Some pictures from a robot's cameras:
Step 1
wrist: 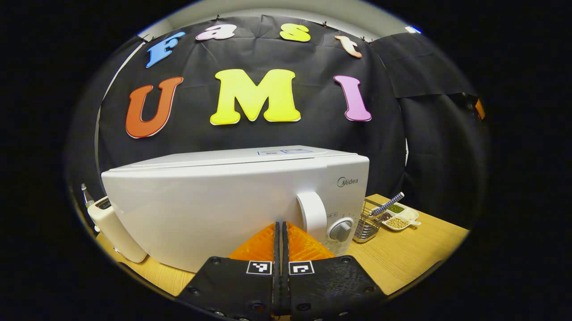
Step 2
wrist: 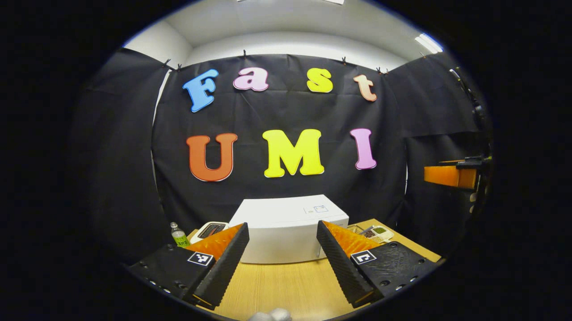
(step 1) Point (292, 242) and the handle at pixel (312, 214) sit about 0.036 metres from each other.
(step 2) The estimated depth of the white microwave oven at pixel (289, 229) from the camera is 0.381 metres.
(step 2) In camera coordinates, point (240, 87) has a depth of 0.725 metres.
